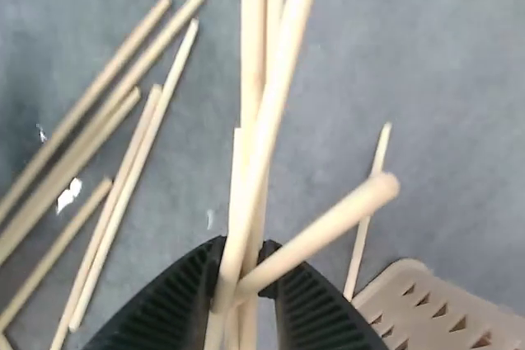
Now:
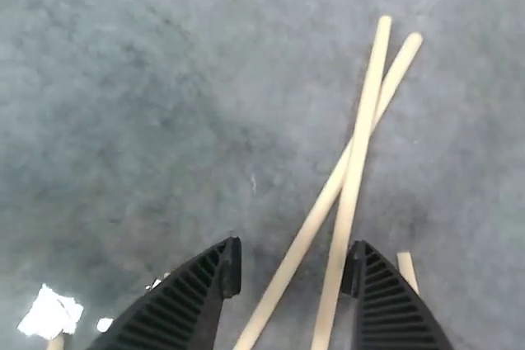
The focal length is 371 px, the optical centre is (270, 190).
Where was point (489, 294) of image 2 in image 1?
[411, 163]
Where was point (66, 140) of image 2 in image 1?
out of view
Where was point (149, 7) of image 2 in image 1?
out of view
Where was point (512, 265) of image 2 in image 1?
[428, 152]
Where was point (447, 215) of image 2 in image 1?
[406, 113]
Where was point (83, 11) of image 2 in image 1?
out of view
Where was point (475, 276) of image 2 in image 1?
[408, 151]
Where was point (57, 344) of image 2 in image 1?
[166, 100]
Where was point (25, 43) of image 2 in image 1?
out of view
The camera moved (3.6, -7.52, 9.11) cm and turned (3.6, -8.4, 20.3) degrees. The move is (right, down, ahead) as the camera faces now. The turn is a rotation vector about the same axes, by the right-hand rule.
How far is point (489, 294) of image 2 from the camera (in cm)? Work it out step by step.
Match in image 1: (411, 163)
Lens distortion: small
Corrected for the turn = (411, 163) rotated by (-3.6, 8.4, -20.3) degrees = (459, 125)
Parallax in y = 125 − 294 = -169 px
Pixels from centre = 125 − 190 = -65 px
Depth = (focal length × move down − pixels from centre × move ahead) / parallax = (371 × (-7.52) − (-65) × 9.11) / (-169) = (-2789.92 − (-592.15)) / (-169) = -2197.77 / (-169) = 13.0 cm
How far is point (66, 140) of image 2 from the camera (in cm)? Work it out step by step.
Match in image 1: out of view, so can't triangulate
Depth ≈ 13.7 cm
